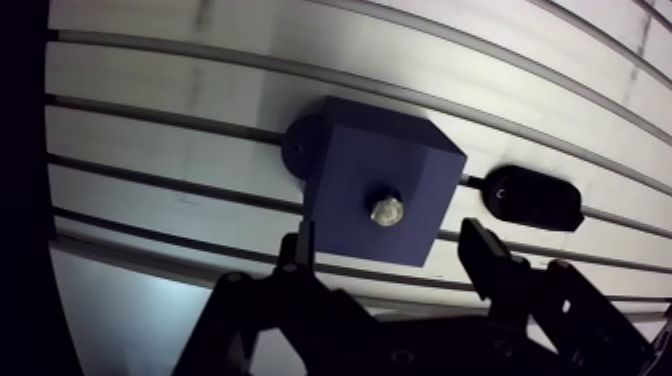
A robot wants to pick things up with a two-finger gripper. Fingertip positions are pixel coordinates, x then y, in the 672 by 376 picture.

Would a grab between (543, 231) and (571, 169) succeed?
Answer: Yes

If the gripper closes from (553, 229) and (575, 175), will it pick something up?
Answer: Yes

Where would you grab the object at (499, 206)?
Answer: [[533, 236], [562, 160]]

